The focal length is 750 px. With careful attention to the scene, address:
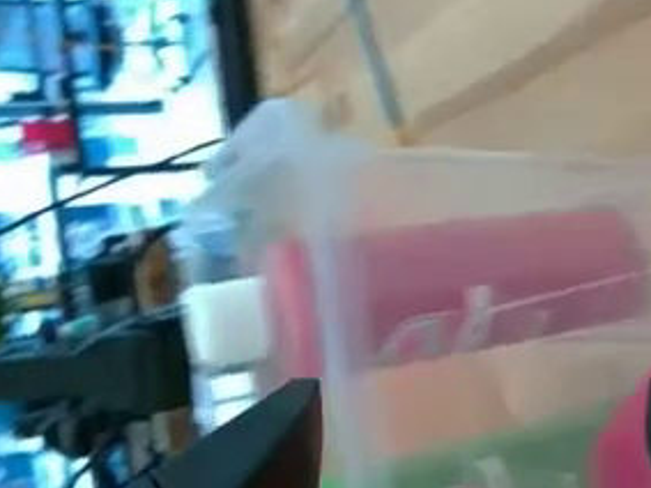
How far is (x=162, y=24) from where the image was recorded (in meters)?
4.857

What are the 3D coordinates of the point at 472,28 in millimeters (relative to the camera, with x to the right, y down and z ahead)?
(75, -108, 377)

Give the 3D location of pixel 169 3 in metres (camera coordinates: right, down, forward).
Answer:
(-0.935, -1.471, 4.860)

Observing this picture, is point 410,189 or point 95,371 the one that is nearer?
point 410,189

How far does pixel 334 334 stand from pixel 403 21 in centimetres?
31.2

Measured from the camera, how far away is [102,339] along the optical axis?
26.41 inches

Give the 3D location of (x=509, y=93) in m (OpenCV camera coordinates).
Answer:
(0.089, -0.072, 0.354)

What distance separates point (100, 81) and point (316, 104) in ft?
14.371

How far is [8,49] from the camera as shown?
4580 millimetres

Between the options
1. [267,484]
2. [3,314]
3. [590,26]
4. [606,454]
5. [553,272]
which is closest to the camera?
[267,484]

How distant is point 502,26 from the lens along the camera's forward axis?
1.159ft

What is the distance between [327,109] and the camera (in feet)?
1.893

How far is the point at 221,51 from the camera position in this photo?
778mm

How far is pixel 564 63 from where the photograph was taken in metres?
0.313

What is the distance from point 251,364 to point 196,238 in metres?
0.103

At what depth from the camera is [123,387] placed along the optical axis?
2.193ft

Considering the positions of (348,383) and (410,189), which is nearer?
(348,383)

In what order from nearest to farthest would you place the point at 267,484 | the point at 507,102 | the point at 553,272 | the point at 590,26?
the point at 267,484 → the point at 553,272 → the point at 590,26 → the point at 507,102

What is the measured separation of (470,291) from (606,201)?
0.074 meters

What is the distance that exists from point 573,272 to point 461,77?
163 mm

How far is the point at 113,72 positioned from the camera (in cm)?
472.0

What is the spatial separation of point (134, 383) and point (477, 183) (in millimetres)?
479
